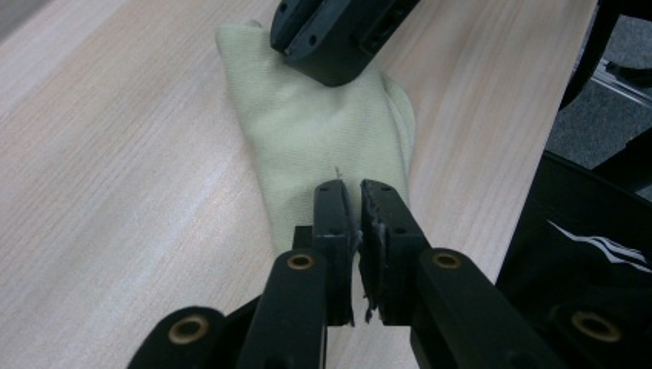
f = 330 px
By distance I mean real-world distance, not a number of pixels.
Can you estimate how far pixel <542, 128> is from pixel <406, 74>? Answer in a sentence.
The direct distance between pixel <406, 74> and pixel <542, 128> works out to 6.6 cm.
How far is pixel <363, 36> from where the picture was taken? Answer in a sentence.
From the viewpoint of this photo, pixel <363, 36> is 9.6 cm away.
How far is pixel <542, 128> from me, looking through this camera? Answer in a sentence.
The distance from the camera to pixel <542, 128> is 15.0 cm.
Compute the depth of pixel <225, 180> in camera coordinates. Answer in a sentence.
The z-distance from the camera to pixel <225, 180> is 12.7 cm.
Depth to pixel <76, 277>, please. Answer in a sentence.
From where the picture was taken, pixel <76, 277> is about 11.1 cm away.
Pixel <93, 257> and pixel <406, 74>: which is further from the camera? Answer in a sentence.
Given pixel <93, 257> and pixel <406, 74>, the farther one from the lens is pixel <406, 74>.
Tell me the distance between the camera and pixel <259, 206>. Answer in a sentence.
The estimated depth of pixel <259, 206> from the camera is 12.5 cm.
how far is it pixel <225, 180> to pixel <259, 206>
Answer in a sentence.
The segment joining pixel <225, 180> and pixel <259, 206> has a length of 1.6 cm.
